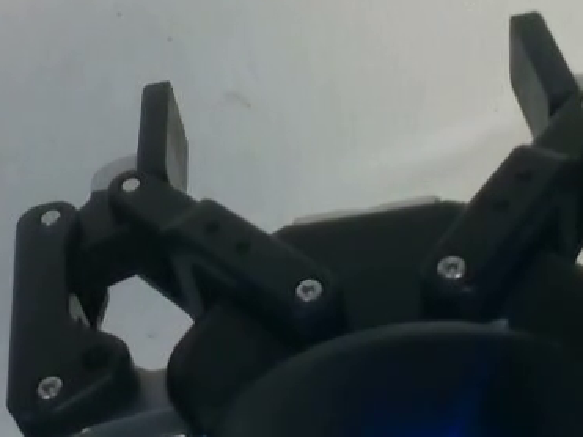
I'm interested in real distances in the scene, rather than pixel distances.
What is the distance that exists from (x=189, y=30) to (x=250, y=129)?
64mm

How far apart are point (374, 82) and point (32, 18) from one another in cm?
17.0

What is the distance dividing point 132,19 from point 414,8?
133 millimetres

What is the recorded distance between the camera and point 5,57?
1.415ft

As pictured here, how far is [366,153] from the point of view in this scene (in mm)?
506

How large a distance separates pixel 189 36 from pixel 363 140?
0.111 m

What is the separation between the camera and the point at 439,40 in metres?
0.473

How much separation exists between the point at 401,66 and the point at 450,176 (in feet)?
0.255

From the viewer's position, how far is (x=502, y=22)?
0.475 metres

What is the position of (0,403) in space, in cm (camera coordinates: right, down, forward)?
(-17.3, 11.0, 56.2)

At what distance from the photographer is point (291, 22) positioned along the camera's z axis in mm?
451

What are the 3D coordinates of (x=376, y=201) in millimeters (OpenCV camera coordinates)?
(46, -9, 526)

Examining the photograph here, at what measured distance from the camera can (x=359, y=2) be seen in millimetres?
452

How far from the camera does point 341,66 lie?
0.471 metres

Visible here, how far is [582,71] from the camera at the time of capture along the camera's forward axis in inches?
19.80

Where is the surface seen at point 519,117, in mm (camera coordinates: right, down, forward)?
(118, -53, 511)

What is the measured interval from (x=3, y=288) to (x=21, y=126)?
104 millimetres

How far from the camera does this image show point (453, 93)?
49.4 centimetres
